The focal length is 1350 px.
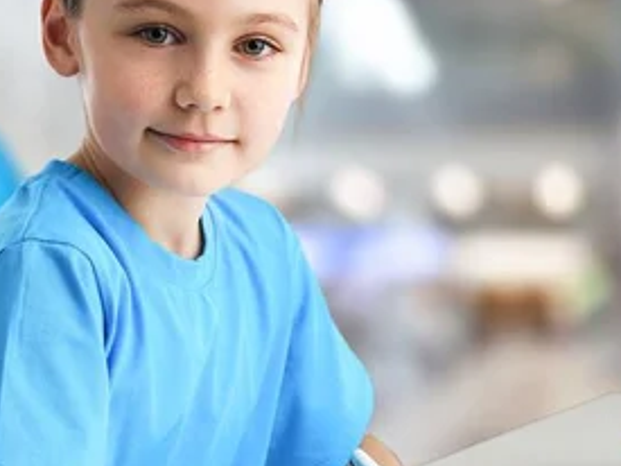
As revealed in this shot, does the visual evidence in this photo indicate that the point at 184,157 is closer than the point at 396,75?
Yes

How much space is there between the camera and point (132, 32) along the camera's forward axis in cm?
70

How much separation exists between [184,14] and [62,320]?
0.17 meters

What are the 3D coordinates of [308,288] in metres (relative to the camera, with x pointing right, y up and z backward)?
(0.00, -0.04, -0.89)

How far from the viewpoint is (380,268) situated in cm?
390

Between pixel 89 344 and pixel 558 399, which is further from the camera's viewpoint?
pixel 558 399

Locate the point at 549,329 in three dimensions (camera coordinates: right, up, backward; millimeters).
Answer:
(684, -275, -3837)

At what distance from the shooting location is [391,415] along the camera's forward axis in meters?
3.80

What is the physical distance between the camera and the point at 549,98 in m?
3.91

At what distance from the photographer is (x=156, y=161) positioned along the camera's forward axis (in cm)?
71

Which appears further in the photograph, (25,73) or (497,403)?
(497,403)

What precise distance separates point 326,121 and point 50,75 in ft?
4.15

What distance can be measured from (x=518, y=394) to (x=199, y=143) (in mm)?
3173

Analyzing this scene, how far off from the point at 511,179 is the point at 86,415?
333 centimetres

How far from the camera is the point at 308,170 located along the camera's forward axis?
390cm

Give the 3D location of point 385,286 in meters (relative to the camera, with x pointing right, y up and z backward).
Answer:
(0.21, -0.15, -3.89)

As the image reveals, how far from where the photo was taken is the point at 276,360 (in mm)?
842

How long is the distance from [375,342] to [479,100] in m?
0.76

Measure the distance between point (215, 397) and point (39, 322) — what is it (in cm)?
16

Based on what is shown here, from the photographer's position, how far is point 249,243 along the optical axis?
0.84m

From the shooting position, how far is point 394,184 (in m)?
3.92

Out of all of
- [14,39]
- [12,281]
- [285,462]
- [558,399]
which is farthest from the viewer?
[558,399]

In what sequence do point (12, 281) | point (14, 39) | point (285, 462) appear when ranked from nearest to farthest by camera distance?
point (12, 281) → point (285, 462) → point (14, 39)
